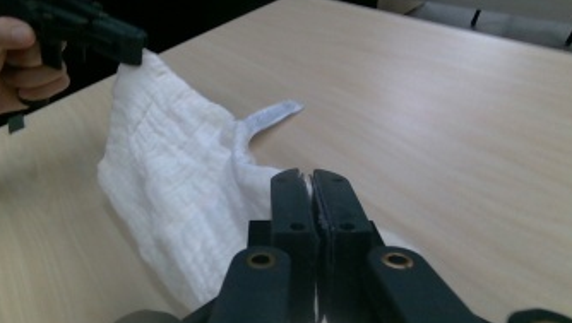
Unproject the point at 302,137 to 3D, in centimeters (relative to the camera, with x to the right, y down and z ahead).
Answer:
(1.6, -2.4, 38.1)

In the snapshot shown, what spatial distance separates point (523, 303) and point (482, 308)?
0.024 metres

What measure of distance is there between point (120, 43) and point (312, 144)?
7.50 inches

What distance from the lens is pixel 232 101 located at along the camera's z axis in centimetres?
45.6

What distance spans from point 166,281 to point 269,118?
0.218 m

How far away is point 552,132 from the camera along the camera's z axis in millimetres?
331

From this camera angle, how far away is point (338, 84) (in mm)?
446

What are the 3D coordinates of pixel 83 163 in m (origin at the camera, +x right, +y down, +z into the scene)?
(-0.228, 0.002, 0.410)

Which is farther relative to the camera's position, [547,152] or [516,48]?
[516,48]

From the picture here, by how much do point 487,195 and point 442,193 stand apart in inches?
1.25

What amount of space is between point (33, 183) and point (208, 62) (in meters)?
0.282

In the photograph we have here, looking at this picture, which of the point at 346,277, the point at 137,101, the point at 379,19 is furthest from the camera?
the point at 379,19

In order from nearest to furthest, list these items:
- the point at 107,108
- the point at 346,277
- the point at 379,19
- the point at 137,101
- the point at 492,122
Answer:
the point at 346,277 → the point at 137,101 → the point at 492,122 → the point at 107,108 → the point at 379,19

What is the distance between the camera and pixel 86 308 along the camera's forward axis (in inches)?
10.49

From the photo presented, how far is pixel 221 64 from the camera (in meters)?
0.540

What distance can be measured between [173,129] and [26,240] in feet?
0.651

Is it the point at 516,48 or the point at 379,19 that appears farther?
the point at 379,19

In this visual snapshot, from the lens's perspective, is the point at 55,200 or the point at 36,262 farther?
the point at 55,200

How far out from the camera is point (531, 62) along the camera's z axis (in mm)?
415

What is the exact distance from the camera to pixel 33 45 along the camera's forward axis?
0.287 metres

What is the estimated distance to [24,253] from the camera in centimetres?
31.8

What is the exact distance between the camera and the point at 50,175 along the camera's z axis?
0.404m

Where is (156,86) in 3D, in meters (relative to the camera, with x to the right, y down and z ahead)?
(-0.097, -0.057, 0.279)
